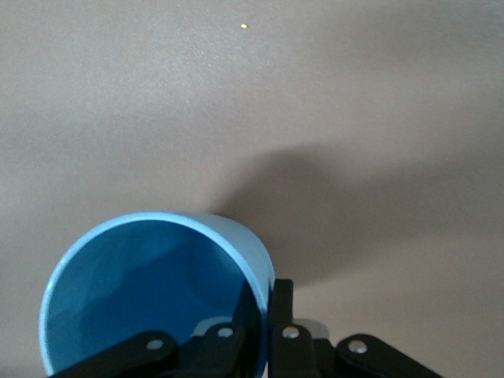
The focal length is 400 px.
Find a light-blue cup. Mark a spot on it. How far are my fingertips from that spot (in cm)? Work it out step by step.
Where the fingertips would meet: pixel (267, 318), depth ≈ 16.4 cm
Light-blue cup: pixel (166, 271), depth ≈ 20.9 cm
Ahead = object depth - fingertip depth = 20.9 - 16.4 = 4.5 cm
Right of the fingertips ≈ -5.6 cm
Down from the fingertips ≈ -0.7 cm
Straight-line distance = √(ahead² + right² + down²) = √(4.5² + (-5.6)² + (-0.7)²) = 7.2 cm
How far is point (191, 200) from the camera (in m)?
0.24
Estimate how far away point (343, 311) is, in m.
0.24
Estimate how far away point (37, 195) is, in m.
0.25
